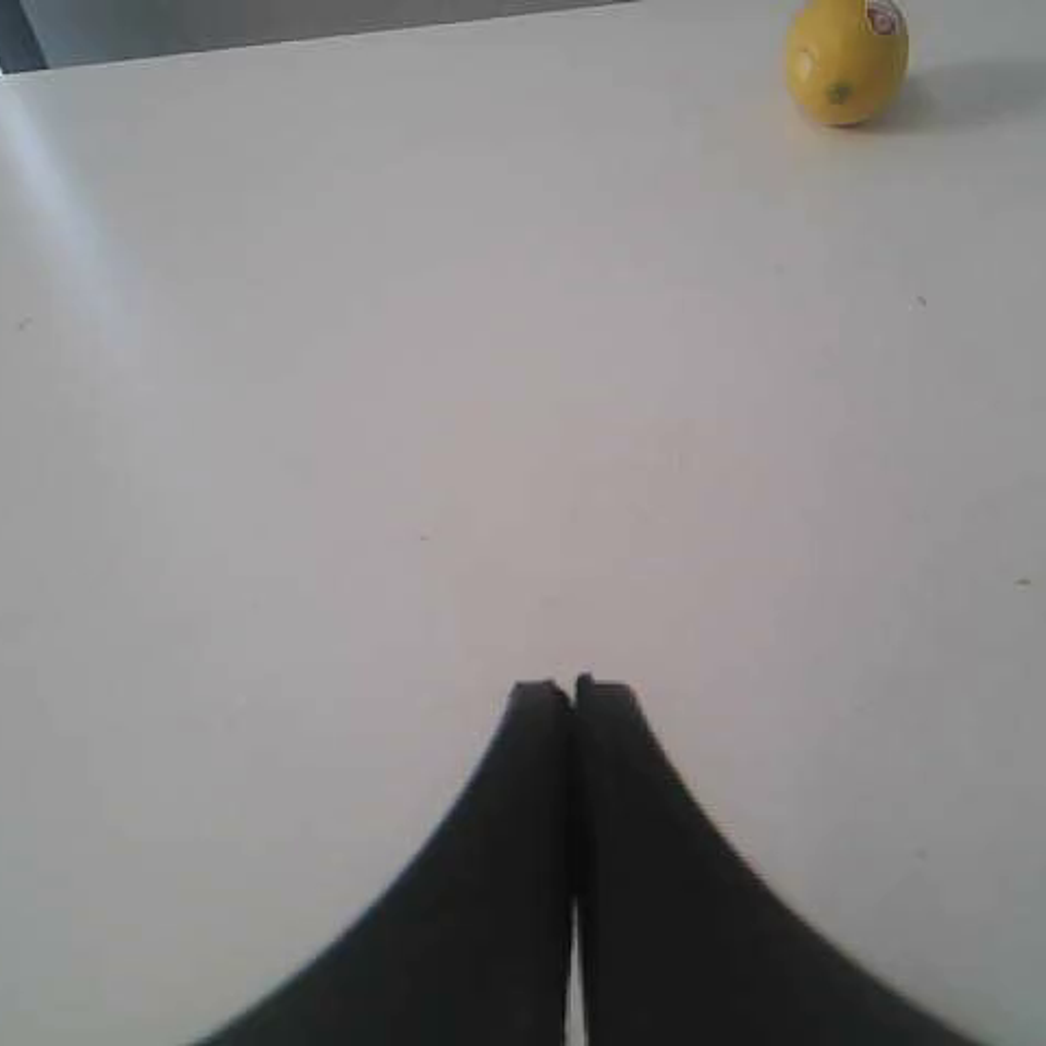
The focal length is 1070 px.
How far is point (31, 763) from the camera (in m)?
0.281
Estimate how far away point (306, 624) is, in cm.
31.0
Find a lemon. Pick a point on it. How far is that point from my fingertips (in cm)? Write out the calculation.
Where the fingertips would meet: pixel (571, 759), depth: about 12.0 cm
Lemon: pixel (844, 59), depth: about 46.9 cm
Ahead = object depth - fingertip depth = 46.9 - 12.0 = 34.9 cm
Right of the fingertips: about 12.3 cm
Down from the fingertips: about -21.2 cm
Straight-line distance = sqrt(ahead^2 + right^2 + down^2) = sqrt(34.9^2 + 12.3^2 + (-21.2)^2) = 42.6 cm
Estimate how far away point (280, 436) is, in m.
0.380
